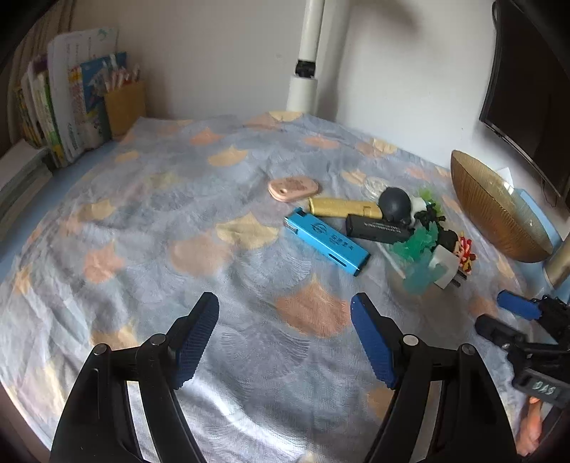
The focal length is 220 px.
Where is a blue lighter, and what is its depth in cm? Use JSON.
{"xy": [343, 251], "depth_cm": 17.4}
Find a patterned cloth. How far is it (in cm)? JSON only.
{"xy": [177, 216], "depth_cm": 19.8}
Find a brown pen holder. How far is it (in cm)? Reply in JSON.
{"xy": [125, 105], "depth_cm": 30.7}
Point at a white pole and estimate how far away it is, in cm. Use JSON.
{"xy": [303, 82], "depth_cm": 27.8}
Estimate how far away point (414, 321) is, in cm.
14.5
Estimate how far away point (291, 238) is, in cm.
19.5
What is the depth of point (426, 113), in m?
0.337
